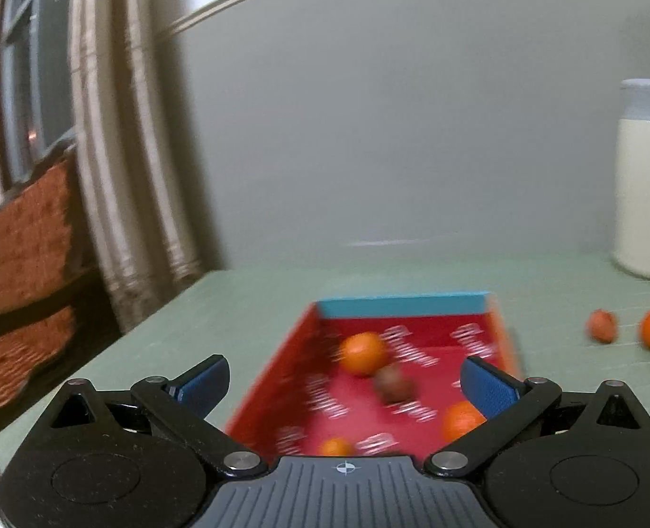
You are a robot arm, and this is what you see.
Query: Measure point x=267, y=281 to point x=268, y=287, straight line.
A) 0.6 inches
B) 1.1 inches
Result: B)
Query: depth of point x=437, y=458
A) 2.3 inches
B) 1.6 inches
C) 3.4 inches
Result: A)
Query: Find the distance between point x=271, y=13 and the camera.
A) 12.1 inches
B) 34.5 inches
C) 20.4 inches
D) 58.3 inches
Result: C)
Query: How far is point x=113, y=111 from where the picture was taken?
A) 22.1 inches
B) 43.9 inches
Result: A)
